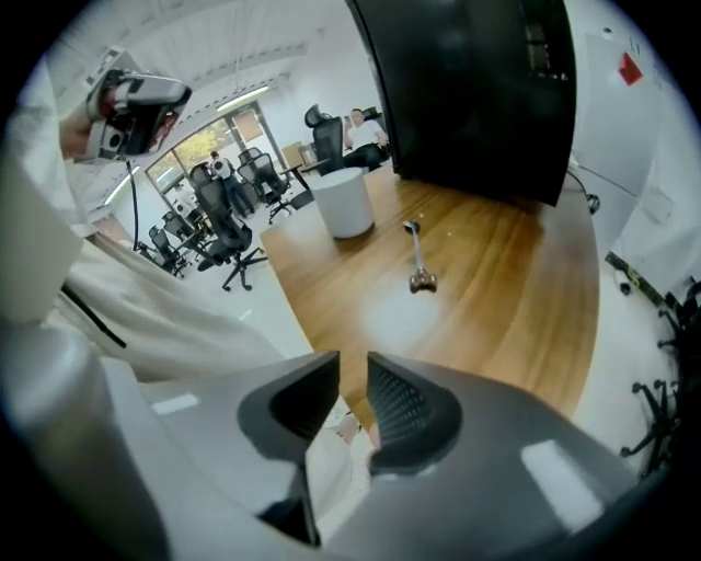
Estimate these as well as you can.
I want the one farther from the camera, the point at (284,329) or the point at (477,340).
point at (284,329)
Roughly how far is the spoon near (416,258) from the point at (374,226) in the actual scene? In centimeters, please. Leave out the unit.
10.8
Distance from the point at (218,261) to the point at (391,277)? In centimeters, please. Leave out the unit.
166.8
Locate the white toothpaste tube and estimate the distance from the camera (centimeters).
white toothpaste tube not visible
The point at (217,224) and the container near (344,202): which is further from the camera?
point at (217,224)
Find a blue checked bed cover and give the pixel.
not found
